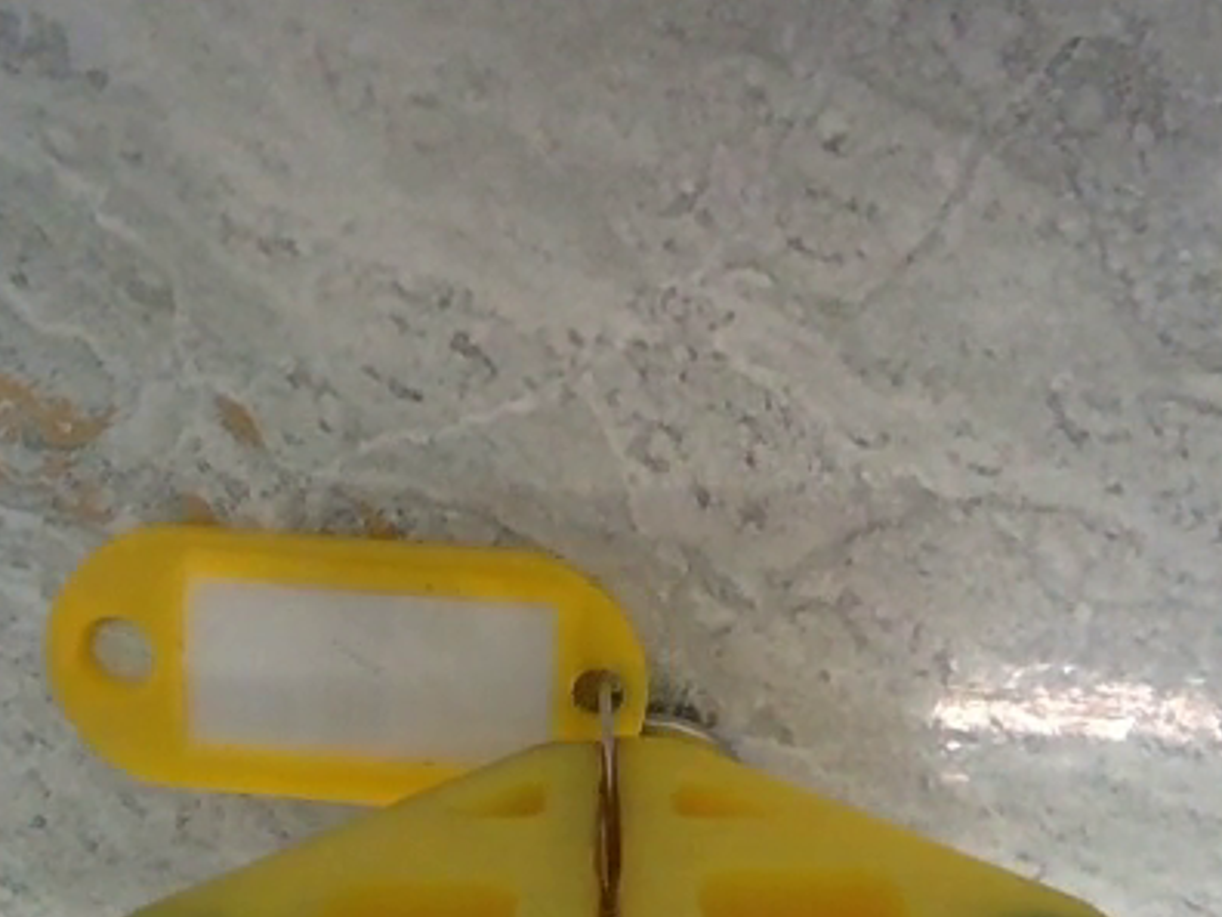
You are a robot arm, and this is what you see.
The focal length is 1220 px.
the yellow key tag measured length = 0.049 m
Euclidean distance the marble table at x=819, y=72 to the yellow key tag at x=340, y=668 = 0.060 m
